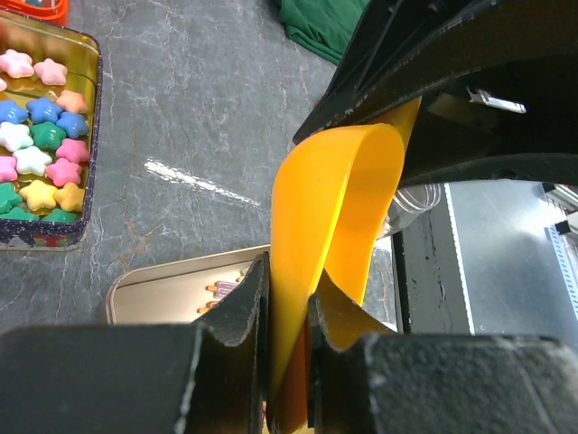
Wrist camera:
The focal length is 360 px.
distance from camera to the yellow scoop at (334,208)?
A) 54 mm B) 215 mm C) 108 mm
C) 108 mm
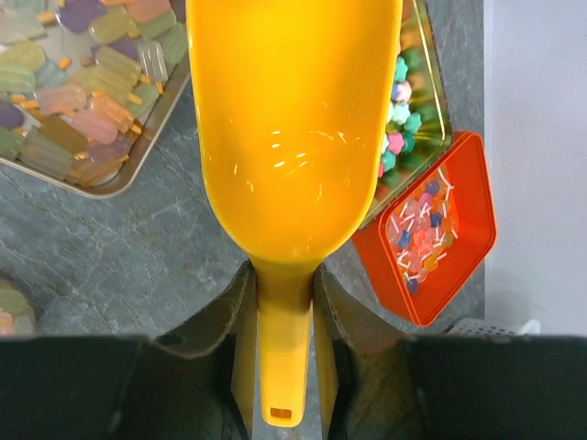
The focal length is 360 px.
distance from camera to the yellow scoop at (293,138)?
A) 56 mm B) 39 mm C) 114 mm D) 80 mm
C) 114 mm
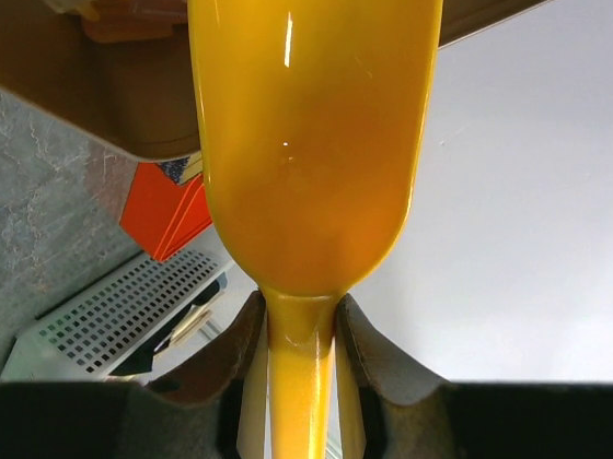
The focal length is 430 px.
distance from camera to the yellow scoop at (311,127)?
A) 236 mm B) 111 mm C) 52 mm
B) 111 mm
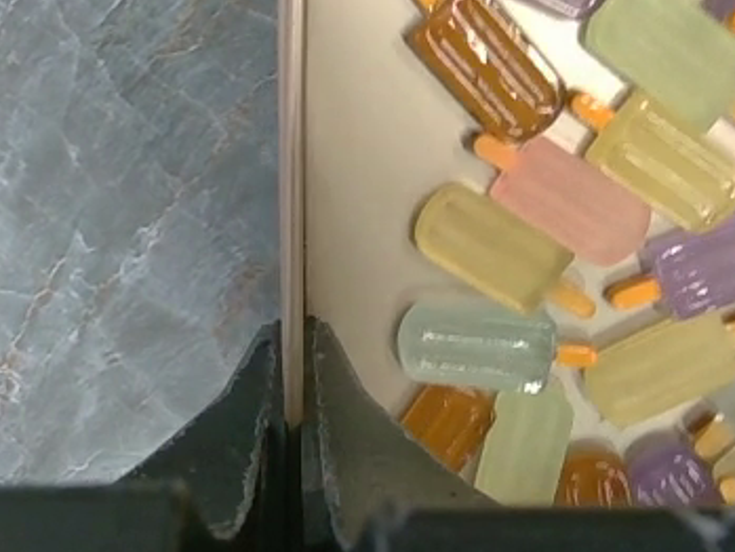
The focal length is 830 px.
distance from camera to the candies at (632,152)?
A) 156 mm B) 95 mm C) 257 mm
A) 156 mm
